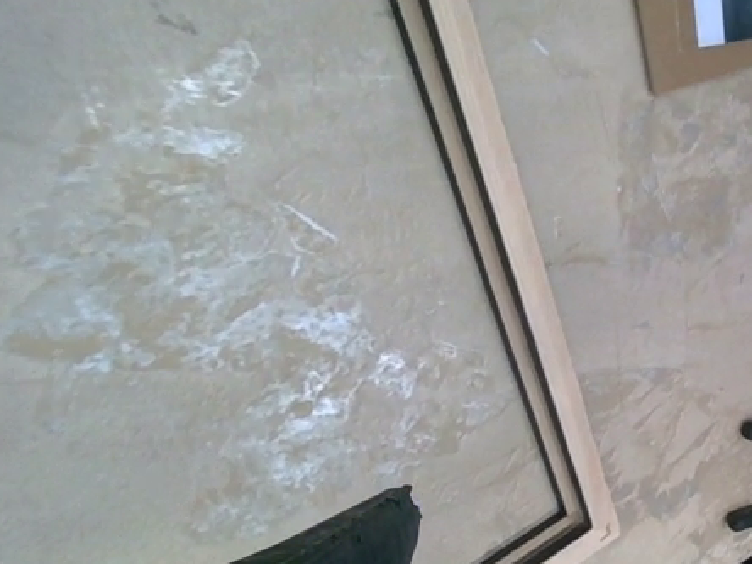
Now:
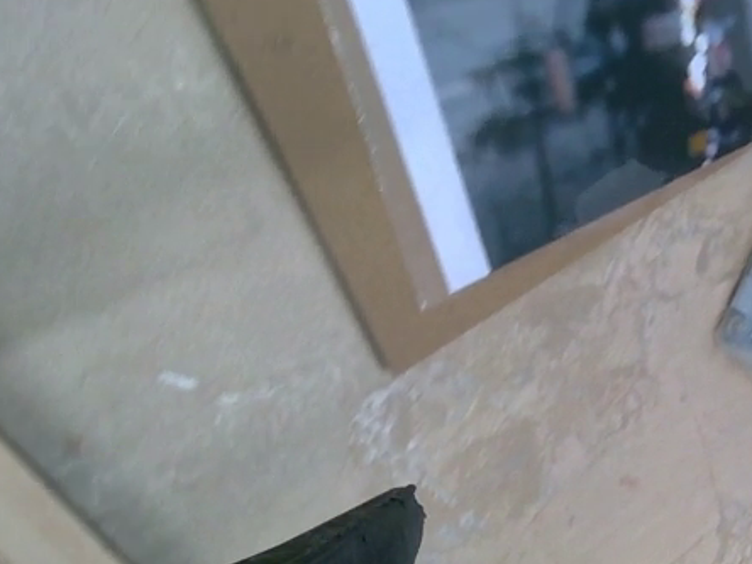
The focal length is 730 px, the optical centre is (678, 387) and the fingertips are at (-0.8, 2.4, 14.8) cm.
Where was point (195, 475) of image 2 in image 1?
[534, 118]
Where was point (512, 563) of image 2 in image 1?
[697, 291]
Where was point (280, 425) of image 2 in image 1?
[584, 104]
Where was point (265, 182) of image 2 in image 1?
out of view
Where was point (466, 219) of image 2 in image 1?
out of view
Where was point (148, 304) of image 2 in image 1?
out of view
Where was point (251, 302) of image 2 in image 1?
[586, 8]
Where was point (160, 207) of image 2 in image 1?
out of view
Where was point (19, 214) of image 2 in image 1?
out of view
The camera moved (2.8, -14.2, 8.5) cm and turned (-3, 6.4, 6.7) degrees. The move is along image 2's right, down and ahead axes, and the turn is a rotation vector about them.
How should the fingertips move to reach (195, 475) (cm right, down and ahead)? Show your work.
Match in image 1: (534, 118)
Lens distortion: small
Without the rotation = (534, 118) rotated by (3, -6.4, -6.7) degrees = (408, 89)
Disparity in y = 89 - 475 = -386 px
Pixels from centre = 89 - 387 = -298 px
Depth = (focal length * move down - pixels from centre * move ahead) / disparity = (730 * (-14.2) - (-298) * 8.5) / (-386) = (-10366 - (-2533)) / (-386) = -7833 / (-386) = 20.3 cm
Right of the camera ≈ -13.6 cm
Down from the camera ≈ 2.5 cm
Offset = (right, down, depth) - fingertips = (-13.6, 2.5, 20.3) - (-0.8, 2.4, 14.8) = (-12.8, 0.1, 5.5) cm
Is that point where the fingertips would close? no
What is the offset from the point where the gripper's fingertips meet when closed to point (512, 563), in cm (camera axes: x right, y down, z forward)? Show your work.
Match in image 1: (697, 291)
Lens distortion: small
Without the rotation = (697, 291) rotated by (3, -6.4, -6.7) degrees = (602, 255)
Disparity in y = 255 - 563 = -308 px
Pixels from centre = 255 - 387 = -132 px
Depth = (focal length * move down - pixels from centre * move ahead) / disparity = (730 * (-14.2) - (-132) * 8.5) / (-308) = (-10366 - (-1122)) / (-308) = -9244 / (-308) = 30.0 cm
Right of the camera = (x - centre x) * depth / focal length = (512 - 678) * 30.0 / 730 = -6.8 cm
Down from the camera = (y - centre y) * depth / focal length = (563 - 387) * 30.0 / 730 = 7.2 cm
Offset = (right, down, depth) - fingertips = (-6.8, 7.2, 30.0) - (-0.8, 2.4, 14.8) = (-6.0, 4.8, 15.2) cm
Is that point where the fingertips would close? no
